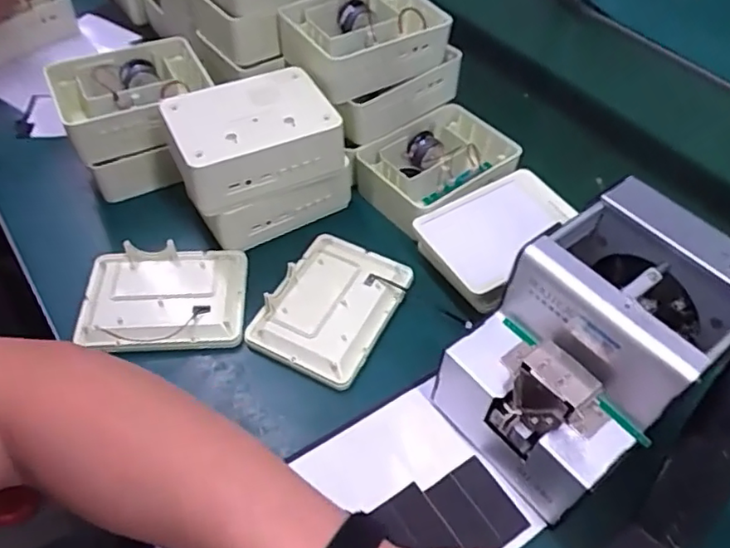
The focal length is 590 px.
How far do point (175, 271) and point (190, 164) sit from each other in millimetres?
106

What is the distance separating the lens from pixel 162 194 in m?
0.61

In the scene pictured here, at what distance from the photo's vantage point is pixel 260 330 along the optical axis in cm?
49.0

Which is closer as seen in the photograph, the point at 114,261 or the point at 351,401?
the point at 351,401

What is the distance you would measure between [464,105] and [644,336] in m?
0.38

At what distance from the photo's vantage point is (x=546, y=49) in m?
0.98

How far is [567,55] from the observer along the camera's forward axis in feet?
3.26

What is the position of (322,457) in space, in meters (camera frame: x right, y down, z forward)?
(-0.031, 0.135, 0.434)

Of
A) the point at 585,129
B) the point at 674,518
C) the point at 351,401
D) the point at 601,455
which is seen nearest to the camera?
the point at 674,518

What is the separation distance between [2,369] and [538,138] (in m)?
0.67

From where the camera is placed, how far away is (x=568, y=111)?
0.85 meters

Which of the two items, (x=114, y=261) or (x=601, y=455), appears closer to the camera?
(x=601, y=455)

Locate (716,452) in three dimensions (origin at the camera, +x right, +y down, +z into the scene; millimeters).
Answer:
(198, 101, 332)

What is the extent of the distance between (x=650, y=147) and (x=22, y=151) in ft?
2.59

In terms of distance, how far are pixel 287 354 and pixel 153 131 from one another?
256mm

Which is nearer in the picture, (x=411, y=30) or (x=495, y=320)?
(x=495, y=320)

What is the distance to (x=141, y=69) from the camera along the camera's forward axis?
0.60 meters

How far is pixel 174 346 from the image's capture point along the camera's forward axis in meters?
0.48

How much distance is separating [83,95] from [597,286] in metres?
0.49

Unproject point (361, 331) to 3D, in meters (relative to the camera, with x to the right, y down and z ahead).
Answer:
(-0.003, 0.048, 0.490)

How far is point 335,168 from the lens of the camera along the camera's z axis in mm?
540

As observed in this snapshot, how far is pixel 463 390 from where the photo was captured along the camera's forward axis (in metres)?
0.43

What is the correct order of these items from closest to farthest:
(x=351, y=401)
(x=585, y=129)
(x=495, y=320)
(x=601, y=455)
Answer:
(x=601, y=455) < (x=495, y=320) < (x=351, y=401) < (x=585, y=129)
